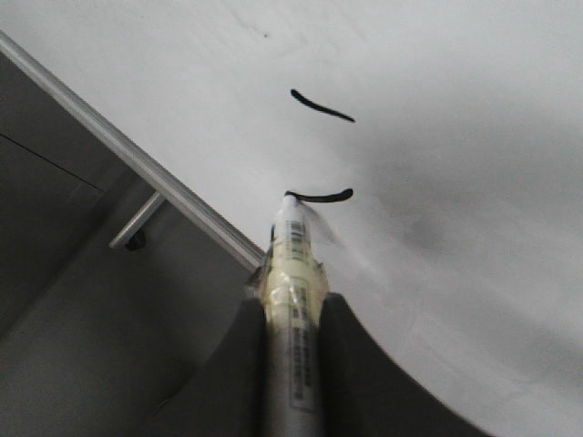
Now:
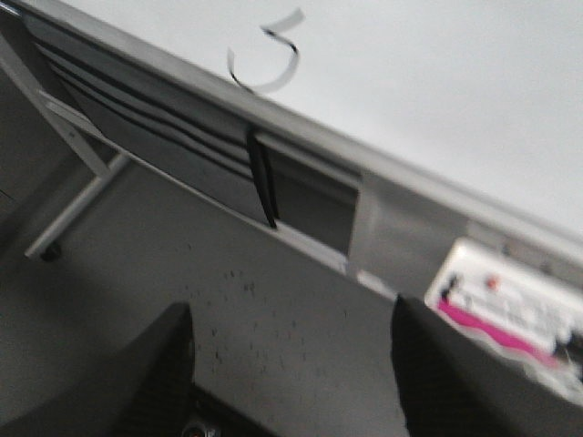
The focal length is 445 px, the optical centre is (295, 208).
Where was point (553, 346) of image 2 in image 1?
out of view
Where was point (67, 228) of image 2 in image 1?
[150, 217]
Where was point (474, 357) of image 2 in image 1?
on the gripper
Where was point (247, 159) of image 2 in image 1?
hidden
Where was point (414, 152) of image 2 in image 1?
out of view
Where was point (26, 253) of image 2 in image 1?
[111, 243]
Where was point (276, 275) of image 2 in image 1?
hidden
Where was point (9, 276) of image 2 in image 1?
[98, 260]
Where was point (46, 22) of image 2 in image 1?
hidden
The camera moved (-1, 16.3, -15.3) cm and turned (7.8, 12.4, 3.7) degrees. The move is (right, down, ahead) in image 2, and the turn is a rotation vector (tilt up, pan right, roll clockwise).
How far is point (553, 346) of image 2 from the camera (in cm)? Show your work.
Match in image 1: out of view, so can't triangulate
Depth ≈ 40.6 cm
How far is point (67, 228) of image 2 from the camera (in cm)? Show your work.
Match in image 1: (150, 217)
Lens distortion: small
Corrected for the turn = (150, 217) rotated by (-7.8, -12.4, -3.7) degrees = (33, 296)
Disparity in y = 296 - 228 = 68 px
Pixels from centre = 296 - 208 = 88 px
Depth = (focal length × move down - pixels from centre × move ahead) / disparity = (445 × 16.3 - 88 × (-15.3)) / 68 = (7253.5 - (-1346.4)) / 68 = 8599.9 / 68 = 126.5 cm
